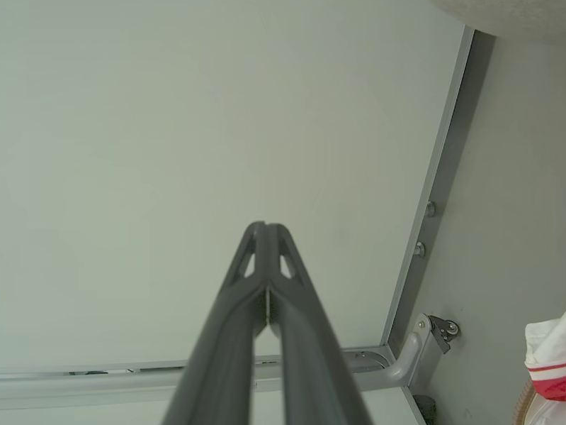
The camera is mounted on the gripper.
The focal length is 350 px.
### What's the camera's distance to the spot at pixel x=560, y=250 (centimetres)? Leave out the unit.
54.0

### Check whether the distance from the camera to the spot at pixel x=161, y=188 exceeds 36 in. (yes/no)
No

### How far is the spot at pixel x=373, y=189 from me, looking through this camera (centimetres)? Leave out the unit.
74.4

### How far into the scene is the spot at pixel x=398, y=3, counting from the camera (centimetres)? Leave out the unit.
57.6

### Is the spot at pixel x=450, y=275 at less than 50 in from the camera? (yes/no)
Yes

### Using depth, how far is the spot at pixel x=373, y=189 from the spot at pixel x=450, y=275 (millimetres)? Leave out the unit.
271

